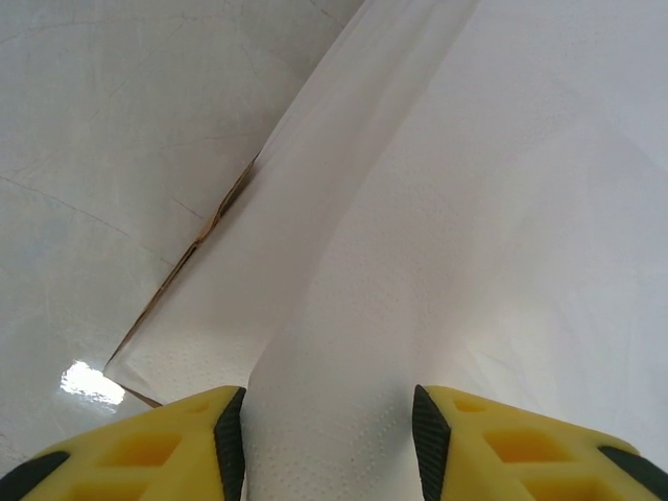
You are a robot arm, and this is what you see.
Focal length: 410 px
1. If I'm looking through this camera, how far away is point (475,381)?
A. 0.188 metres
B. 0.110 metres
B. 0.110 metres
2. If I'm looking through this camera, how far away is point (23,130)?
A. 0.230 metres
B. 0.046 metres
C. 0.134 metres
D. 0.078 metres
C. 0.134 metres
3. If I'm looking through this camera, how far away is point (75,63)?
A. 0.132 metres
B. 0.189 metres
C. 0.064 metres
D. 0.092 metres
A. 0.132 metres
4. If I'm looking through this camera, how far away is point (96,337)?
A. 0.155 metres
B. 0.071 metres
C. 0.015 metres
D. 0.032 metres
A. 0.155 metres
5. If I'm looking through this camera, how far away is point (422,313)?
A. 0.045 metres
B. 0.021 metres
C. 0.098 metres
C. 0.098 metres
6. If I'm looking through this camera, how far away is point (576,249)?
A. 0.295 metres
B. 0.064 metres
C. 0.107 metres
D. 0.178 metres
C. 0.107 metres
